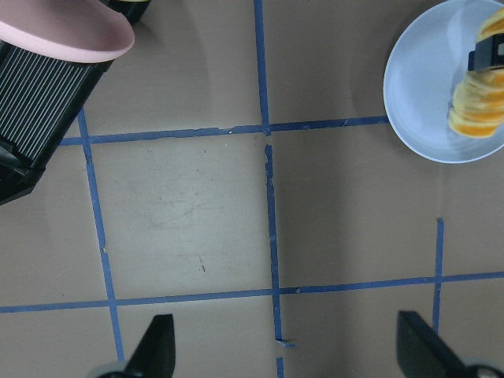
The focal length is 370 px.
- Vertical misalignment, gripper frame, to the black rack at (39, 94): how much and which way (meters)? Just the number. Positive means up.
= 0.143
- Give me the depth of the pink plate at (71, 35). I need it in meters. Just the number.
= 0.343
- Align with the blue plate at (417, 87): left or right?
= right
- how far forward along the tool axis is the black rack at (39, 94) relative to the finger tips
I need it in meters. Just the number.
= 0.307
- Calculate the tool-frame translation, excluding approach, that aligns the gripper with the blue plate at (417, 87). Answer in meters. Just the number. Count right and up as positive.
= (0.199, 0.155)
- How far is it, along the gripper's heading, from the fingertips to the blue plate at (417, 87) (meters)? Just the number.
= 0.339
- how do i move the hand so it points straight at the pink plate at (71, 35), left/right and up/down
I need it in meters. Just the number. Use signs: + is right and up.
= (-0.186, 0.181)
